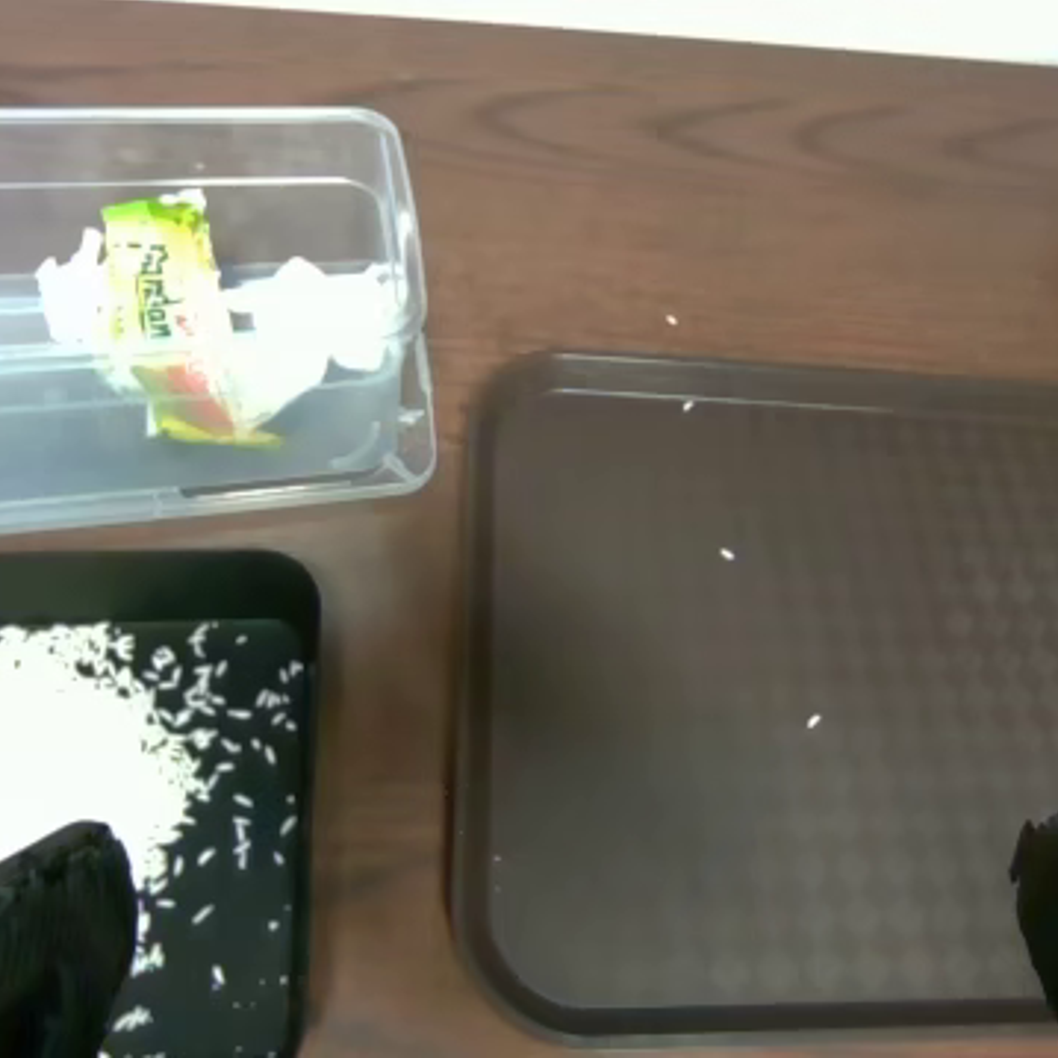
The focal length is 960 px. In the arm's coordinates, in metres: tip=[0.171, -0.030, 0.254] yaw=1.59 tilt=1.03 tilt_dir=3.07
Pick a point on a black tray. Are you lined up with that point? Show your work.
Black tray: pixel (284, 882)
Spot straight below the gripper: (449, 1056)
Gap right in the picture ≈ -0.061 m
Gap up in the picture ≈ 0.053 m
Picture right, in the arm's axes = (cos(yaw), sin(yaw)) = (cos(1.59), sin(1.59)) = (-0.019, 1.000)
Picture up, in the arm's axes = (-sin(yaw), cos(yaw)) = (-1.000, -0.019)
Move = gap right × picture right + gap up × picture up = -0.061 × (-0.019, 1.000) + 0.053 × (-1.000, -0.019) = (-0.052, -0.062) m
Goal = tip + move = (0.171, -0.030) + (-0.052, -0.062) = (0.119, -0.092) m
Distance to move = √((-0.052)² + (-0.062)²) = 0.081 m
Lined up (within 0.02 m)? 0.081 ≥ 0.02, so no
